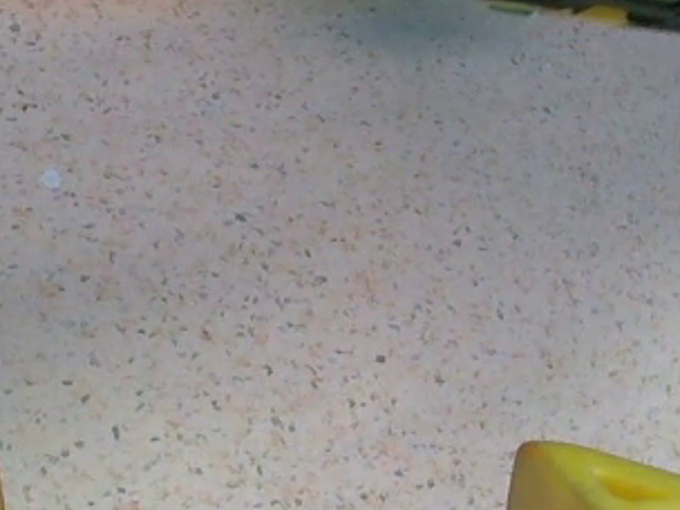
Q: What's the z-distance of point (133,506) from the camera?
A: 26.7 centimeters
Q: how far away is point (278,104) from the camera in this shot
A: 37.0 centimeters
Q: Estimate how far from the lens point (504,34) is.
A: 46.2 centimeters
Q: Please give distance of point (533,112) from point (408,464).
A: 20.3 centimeters
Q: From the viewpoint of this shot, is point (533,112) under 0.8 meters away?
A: yes
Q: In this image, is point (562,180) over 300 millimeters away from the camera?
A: yes
